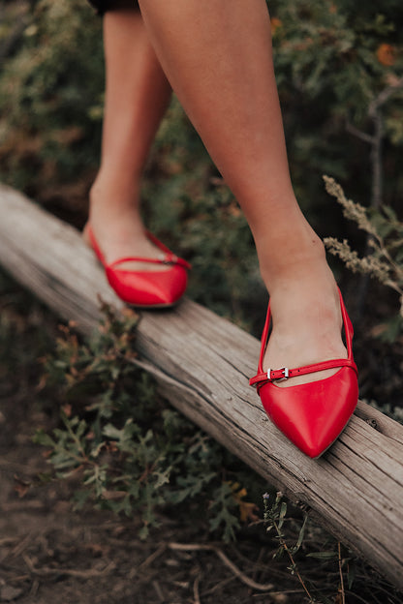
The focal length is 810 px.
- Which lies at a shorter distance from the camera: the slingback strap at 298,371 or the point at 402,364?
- The slingback strap at 298,371
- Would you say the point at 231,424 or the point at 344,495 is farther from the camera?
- The point at 231,424
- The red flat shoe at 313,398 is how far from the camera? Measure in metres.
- About 0.702 m
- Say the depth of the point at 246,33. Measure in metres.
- About 0.705 m
